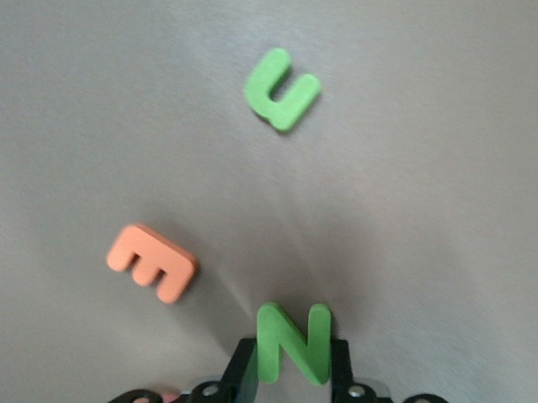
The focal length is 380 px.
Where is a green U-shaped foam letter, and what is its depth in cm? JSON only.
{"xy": [284, 113], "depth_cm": 14.4}
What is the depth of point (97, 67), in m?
0.148
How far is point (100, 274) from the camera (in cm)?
15.8
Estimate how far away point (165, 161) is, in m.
0.153
